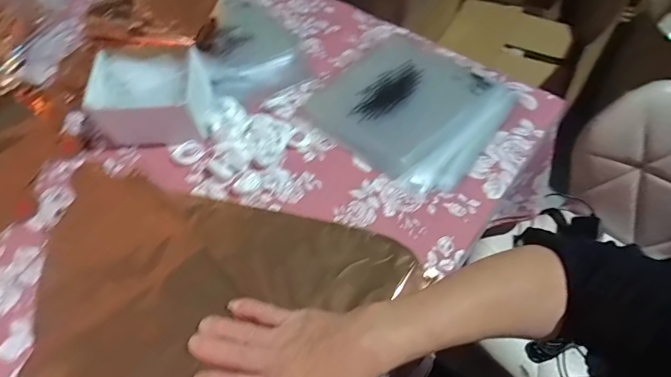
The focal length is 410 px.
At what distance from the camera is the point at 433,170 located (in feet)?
1.612

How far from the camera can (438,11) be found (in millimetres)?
1227

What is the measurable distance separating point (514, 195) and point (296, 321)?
470mm

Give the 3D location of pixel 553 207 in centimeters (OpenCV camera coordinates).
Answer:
(46.3, 4.0, 85.6)

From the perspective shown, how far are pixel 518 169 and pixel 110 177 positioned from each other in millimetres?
494

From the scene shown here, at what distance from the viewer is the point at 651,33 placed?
34.67 inches

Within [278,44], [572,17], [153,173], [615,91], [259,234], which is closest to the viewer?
[259,234]

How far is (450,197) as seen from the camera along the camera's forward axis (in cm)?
46.8

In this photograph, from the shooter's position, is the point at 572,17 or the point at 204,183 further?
the point at 572,17

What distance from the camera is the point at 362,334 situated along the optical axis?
323mm

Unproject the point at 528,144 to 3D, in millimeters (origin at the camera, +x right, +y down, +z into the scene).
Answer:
(246, -56, 512)

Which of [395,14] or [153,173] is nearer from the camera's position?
[153,173]

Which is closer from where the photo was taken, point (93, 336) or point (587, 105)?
point (93, 336)

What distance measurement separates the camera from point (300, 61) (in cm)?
62.1

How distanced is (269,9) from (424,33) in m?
0.794

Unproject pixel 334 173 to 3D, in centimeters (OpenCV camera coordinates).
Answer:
(-0.1, -1.9, 49.6)

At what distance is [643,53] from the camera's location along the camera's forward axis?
905mm

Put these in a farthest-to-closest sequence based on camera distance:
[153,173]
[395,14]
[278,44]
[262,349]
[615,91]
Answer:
[395,14] > [615,91] > [278,44] > [153,173] > [262,349]

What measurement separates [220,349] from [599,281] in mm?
334

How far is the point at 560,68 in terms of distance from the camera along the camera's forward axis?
119.5 cm

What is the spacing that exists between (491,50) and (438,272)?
3.801 feet

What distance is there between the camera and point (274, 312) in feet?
1.253

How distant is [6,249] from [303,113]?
37.0 centimetres
